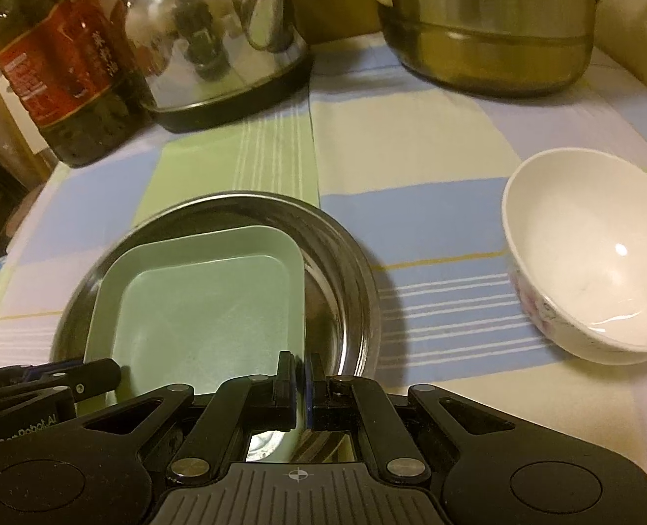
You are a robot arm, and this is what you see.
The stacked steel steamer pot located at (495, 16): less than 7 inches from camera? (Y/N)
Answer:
N
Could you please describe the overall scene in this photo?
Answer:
A black robotic gripper reaches over a table covered with a pastel patterned cloth. In front of it are a square dish resting on a round shiny one, with a bowl off to the right. A bottle with a red label and some shiny metal containers stand towards the back.
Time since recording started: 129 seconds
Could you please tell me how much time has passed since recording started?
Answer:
129 seconds
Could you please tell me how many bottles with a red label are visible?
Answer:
There is one bottle with a red label.
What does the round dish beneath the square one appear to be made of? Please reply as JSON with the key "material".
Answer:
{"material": "metal"}
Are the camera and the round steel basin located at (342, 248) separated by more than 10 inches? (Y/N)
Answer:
N
